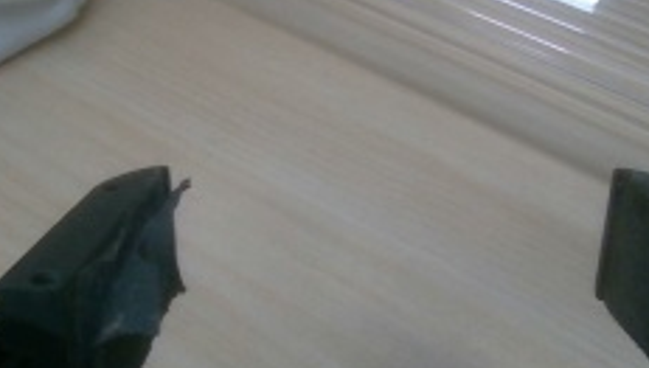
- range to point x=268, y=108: 0.176 m
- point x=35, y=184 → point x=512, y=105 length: 0.134 m
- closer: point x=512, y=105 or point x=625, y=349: point x=625, y=349
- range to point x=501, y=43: 0.188 m
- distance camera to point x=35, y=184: 0.164 m
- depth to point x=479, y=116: 0.174 m
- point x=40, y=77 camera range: 0.182 m
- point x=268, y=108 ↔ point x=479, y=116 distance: 0.060 m
